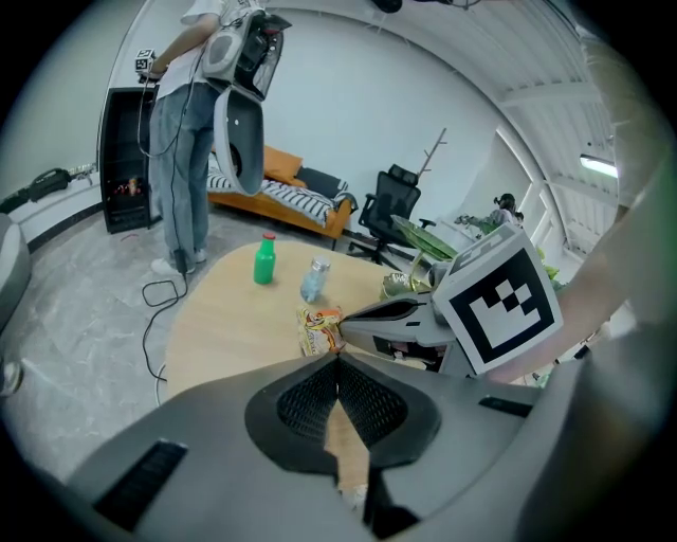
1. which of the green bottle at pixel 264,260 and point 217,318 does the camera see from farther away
The green bottle at pixel 264,260.
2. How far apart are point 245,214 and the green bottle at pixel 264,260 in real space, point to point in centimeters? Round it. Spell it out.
One hundred seventy-six centimetres.
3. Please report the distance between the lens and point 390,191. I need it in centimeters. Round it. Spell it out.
One hundred sixty centimetres.
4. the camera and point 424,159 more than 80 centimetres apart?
Yes.
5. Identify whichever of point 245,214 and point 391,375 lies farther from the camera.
Point 245,214.
